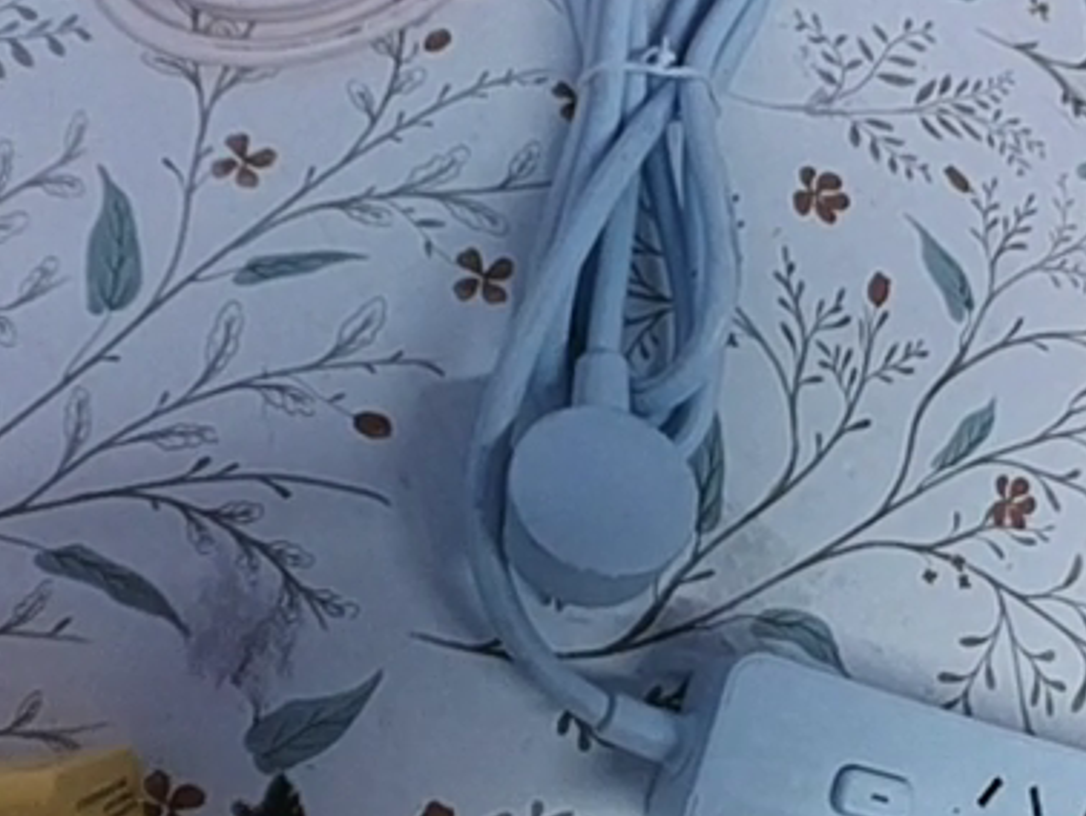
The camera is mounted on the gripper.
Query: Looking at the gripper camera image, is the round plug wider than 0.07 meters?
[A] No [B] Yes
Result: [A] No
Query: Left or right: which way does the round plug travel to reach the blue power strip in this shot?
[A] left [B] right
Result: [B] right
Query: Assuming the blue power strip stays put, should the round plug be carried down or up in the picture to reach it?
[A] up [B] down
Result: [B] down
